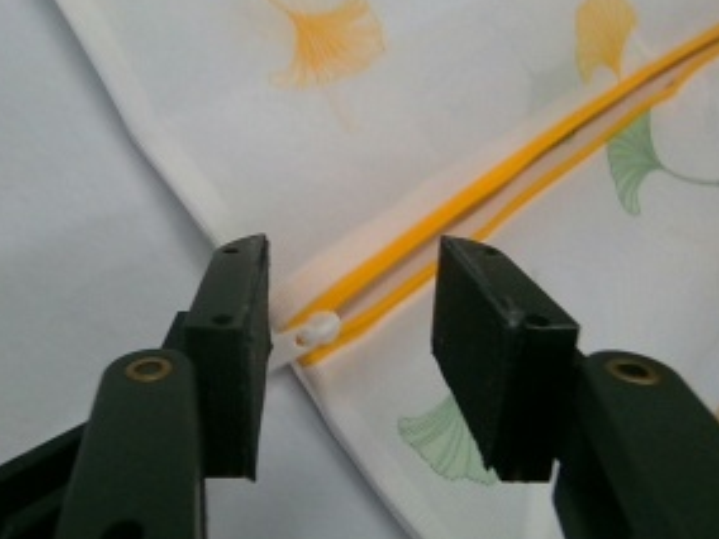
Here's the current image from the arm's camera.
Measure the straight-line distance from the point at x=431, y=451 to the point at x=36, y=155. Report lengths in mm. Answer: Looks like 132 millimetres.
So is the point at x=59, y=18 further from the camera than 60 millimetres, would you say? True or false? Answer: True.
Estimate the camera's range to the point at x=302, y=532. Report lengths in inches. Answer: 5.5 inches or so.
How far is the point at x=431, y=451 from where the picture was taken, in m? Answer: About 0.158 metres.
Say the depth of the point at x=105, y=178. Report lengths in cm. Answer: Depth: 13.7 centimetres.
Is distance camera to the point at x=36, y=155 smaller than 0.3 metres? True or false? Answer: True.
